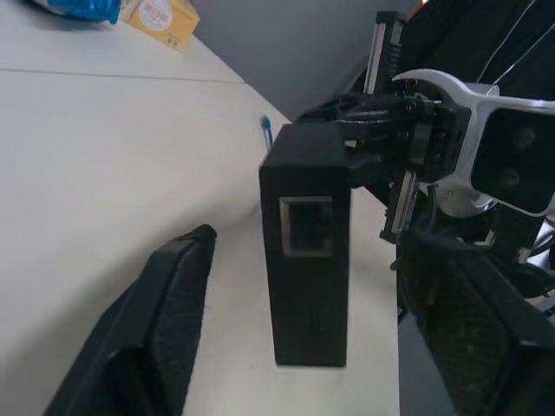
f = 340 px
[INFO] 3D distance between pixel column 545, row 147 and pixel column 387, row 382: 21.9 cm
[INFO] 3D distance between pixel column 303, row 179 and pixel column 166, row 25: 51.4 cm
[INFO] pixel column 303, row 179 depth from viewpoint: 7.3 cm
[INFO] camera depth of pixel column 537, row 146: 13.2 cm
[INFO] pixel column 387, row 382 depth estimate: 27.4 cm
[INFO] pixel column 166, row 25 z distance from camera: 48.5 cm
